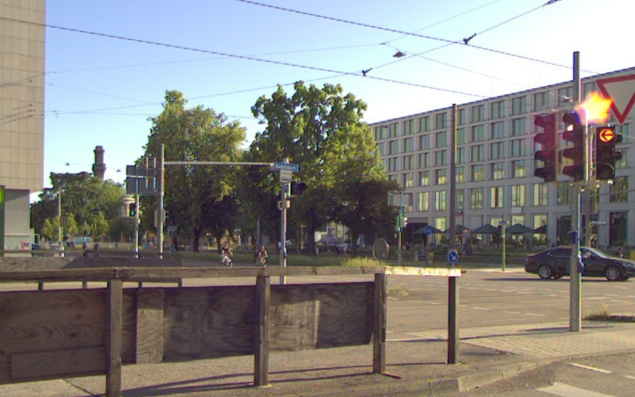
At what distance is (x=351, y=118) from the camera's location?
2652 inches

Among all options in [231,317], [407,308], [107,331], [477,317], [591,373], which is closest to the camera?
[107,331]

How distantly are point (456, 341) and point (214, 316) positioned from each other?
470 centimetres

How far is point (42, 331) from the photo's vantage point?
17.3 feet

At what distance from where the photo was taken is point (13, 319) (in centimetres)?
515

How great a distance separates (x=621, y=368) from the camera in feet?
27.4

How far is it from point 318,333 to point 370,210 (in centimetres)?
5297

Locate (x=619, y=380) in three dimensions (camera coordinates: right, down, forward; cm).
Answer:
(318, 187, 765)

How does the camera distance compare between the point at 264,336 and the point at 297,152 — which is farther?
the point at 297,152

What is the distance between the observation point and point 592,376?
7835 mm

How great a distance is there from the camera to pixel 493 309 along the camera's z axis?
596 inches

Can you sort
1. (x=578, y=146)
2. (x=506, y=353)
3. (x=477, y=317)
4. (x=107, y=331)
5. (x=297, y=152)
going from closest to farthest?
(x=107, y=331) → (x=506, y=353) → (x=578, y=146) → (x=477, y=317) → (x=297, y=152)

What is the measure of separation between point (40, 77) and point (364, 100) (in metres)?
36.4

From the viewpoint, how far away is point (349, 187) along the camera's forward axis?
59.5 metres

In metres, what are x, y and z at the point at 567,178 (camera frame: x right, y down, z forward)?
(3.95, -0.30, 11.63)

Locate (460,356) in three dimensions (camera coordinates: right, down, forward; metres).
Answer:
(1.68, 1.81, 8.43)

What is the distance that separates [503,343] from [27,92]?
113 feet

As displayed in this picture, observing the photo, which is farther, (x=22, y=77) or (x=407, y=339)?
(x=22, y=77)

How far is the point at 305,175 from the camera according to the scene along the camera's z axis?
64163 millimetres

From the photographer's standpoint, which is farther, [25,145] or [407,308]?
[25,145]

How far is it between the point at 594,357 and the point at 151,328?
585cm

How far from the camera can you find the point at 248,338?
636 centimetres

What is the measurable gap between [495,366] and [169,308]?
3.89 metres
